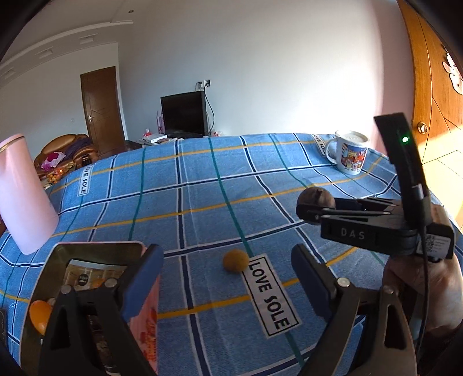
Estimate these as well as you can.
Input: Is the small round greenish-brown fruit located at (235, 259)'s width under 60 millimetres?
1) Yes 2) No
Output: 1) Yes
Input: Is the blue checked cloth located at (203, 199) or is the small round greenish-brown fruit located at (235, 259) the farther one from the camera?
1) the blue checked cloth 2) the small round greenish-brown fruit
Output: 1) the blue checked cloth
